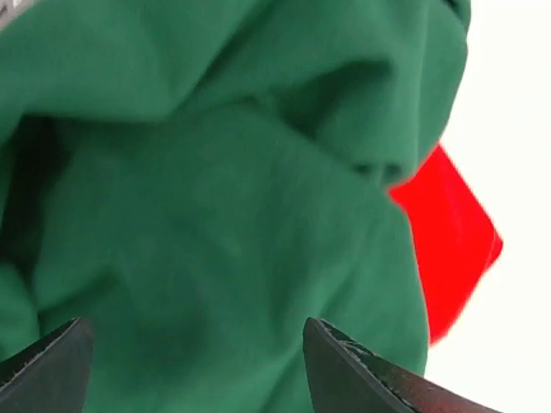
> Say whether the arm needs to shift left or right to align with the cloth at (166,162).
left
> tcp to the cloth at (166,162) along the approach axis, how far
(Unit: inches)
2.4 in
